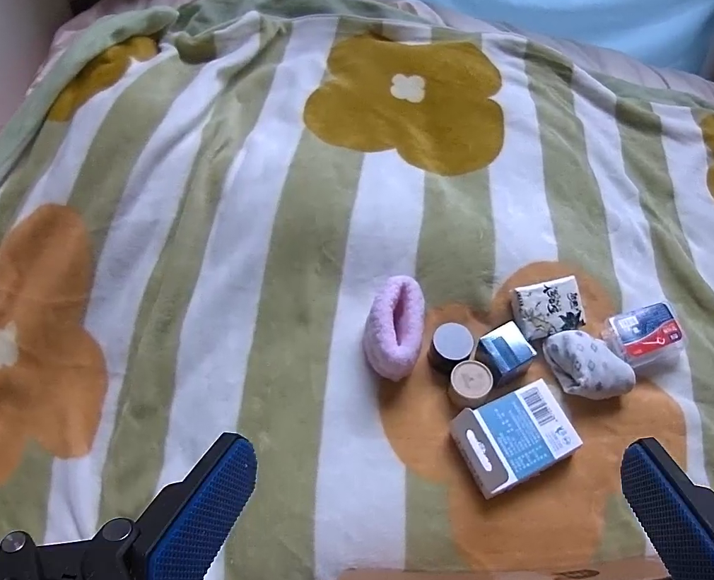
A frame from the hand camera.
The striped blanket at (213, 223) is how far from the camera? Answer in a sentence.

It's 17.4 inches away.

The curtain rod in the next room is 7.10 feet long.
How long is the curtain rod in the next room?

7.10 feet

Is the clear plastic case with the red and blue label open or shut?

Shut

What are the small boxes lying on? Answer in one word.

Blanket

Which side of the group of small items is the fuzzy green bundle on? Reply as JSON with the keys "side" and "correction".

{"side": "left", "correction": "the fuzzy bundle is pink, not green"}

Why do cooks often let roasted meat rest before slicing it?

Resting helps the meat hold on to its juices when it is cut.

